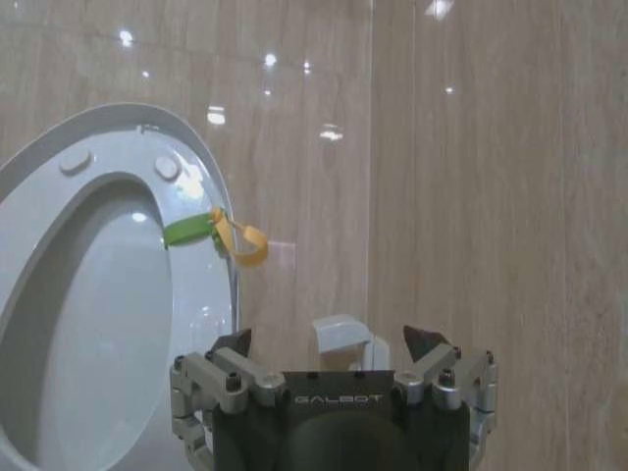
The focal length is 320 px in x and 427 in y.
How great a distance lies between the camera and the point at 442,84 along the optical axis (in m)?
0.512

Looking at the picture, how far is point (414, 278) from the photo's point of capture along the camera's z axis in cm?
58.1

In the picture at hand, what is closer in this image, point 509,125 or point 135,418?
point 509,125

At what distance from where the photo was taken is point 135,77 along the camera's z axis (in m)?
0.774

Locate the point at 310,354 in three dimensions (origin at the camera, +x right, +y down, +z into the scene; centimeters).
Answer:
(-1.8, 22.4, 81.4)

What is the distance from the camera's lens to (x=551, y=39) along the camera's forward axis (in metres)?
0.313

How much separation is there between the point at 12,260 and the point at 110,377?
17.4 cm

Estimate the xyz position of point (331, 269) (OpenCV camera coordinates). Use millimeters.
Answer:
(36, 60, 839)

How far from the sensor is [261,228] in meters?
0.813

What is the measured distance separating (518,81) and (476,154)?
0.277ft

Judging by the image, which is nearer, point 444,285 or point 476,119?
point 476,119

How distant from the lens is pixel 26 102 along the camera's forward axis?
0.726m

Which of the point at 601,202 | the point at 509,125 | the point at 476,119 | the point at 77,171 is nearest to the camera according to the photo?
the point at 601,202

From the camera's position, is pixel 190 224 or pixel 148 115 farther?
pixel 148 115

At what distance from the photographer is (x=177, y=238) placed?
1.468ft

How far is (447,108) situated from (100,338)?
587 millimetres

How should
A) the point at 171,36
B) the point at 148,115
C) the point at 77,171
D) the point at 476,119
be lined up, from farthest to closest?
the point at 171,36 > the point at 148,115 > the point at 77,171 > the point at 476,119

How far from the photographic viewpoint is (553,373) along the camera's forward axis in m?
0.298

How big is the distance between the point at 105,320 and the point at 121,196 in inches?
5.71

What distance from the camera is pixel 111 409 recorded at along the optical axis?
434mm

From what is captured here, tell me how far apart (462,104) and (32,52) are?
37.31 inches

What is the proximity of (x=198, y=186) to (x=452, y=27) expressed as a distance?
0.436 metres

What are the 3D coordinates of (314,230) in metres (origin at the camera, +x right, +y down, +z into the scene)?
(-0.008, -0.018, 0.837)
